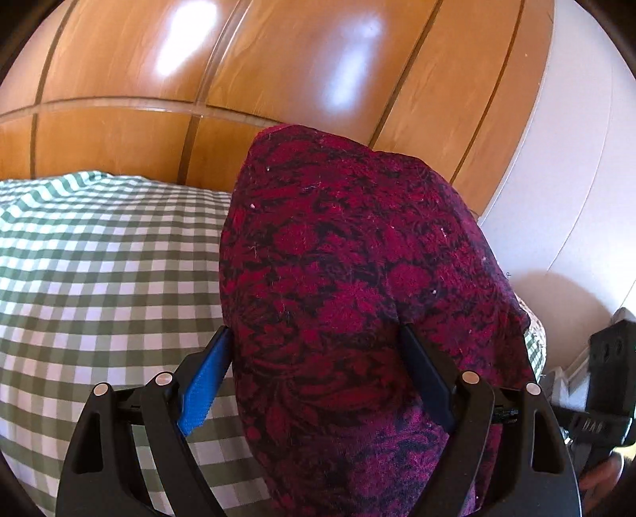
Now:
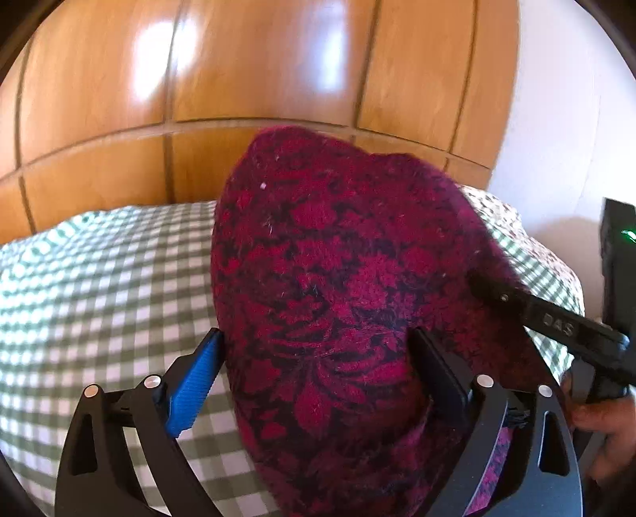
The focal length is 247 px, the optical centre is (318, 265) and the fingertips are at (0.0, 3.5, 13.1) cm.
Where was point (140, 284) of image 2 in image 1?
[154, 257]
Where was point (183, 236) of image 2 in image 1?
[199, 219]
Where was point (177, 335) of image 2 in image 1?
[193, 315]
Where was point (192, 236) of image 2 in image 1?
[208, 222]
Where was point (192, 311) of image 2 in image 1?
[209, 296]
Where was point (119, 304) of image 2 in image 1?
[129, 274]
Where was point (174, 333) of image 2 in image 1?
[190, 314]
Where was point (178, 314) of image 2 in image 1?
[194, 296]
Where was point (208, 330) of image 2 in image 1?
[220, 321]
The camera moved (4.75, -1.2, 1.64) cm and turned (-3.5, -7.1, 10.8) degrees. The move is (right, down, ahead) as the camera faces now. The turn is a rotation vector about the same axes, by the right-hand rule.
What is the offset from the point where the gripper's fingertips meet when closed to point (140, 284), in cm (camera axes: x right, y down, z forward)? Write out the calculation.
Match in image 1: (154, 257)
Lens distortion: too large to triangulate
Depth by eye ≈ 20.7 cm
Right of the camera ≈ -18.4 cm
Down from the camera ≈ 1.9 cm
From the fingertips = (right, down, depth) - fingertips = (-18.4, 1.9, 20.7) - (0.0, 3.5, 13.1) = (-18.4, -1.6, 7.6) cm
Between the fingers? no
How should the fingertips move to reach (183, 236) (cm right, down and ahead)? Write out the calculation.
Match in image 1: (199, 219)
Lens distortion: too large to triangulate
Depth by eye ≈ 28.6 cm
Right of the camera ≈ -17.6 cm
Down from the camera ≈ -3.8 cm
From the fingertips = (right, down, depth) - fingertips = (-17.6, -3.8, 28.6) - (0.0, 3.5, 13.1) = (-17.6, -7.3, 15.5) cm
Between the fingers? no
